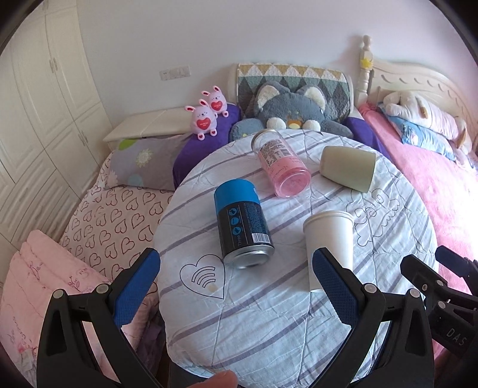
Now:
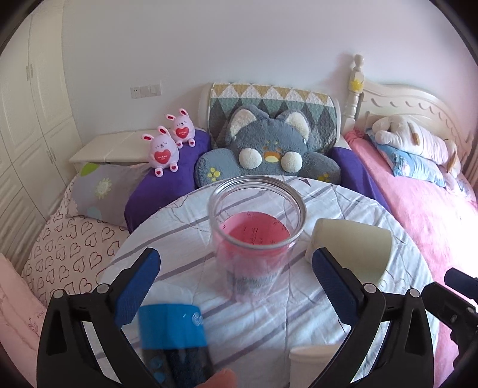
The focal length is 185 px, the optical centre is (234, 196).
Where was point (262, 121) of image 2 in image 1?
[284, 95]
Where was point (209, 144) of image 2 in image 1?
[239, 116]
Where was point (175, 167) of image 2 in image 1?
[214, 132]
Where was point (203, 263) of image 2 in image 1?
[253, 175]
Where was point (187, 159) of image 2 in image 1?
[223, 127]
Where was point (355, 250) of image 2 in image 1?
[350, 161]
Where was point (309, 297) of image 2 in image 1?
[325, 195]
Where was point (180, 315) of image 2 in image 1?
[247, 185]
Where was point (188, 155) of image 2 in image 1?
[223, 123]
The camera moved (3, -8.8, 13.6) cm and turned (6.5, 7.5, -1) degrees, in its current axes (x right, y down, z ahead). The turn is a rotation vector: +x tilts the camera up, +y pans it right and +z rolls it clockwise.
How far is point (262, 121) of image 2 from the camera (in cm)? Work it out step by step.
In image 1: (284, 95)
Lens distortion: too large to triangulate
Depth by eye: about 76.4 cm
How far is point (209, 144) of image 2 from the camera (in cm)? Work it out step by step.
In image 1: (239, 116)
Lens distortion: too large to triangulate
Depth by eye: about 88.9 cm
